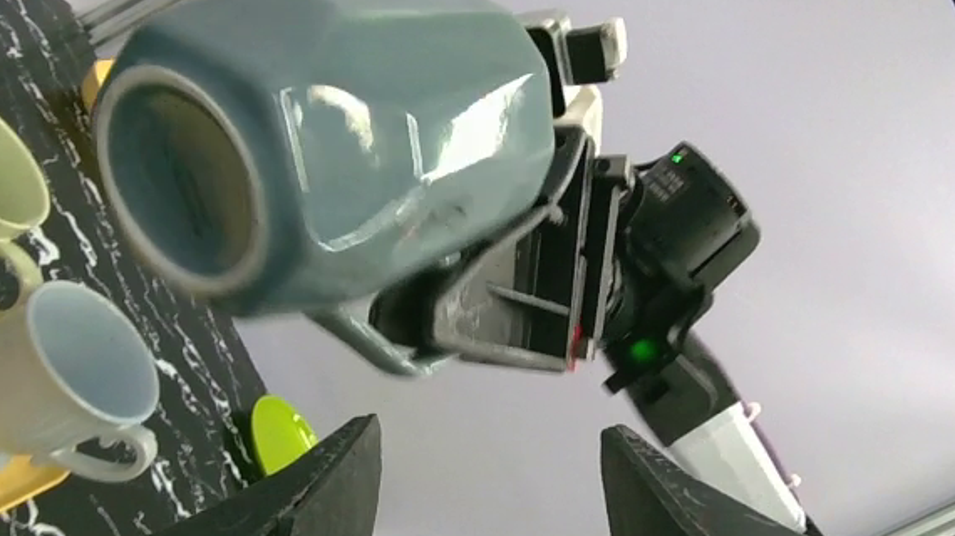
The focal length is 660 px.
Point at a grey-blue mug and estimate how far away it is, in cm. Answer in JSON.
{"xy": [307, 141], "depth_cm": 12.7}
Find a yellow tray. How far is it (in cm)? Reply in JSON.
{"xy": [20, 481], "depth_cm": 37.8}
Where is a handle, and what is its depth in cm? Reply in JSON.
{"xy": [103, 471], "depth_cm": 36.5}
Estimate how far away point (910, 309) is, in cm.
79.3
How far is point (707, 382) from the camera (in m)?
0.379
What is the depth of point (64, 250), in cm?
52.7
